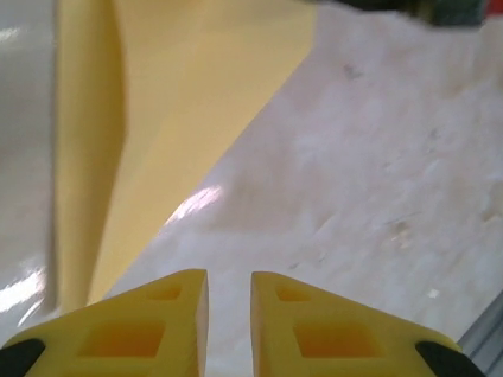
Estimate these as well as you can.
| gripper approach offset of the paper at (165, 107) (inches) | 3 |
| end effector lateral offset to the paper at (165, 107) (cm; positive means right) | -2 |
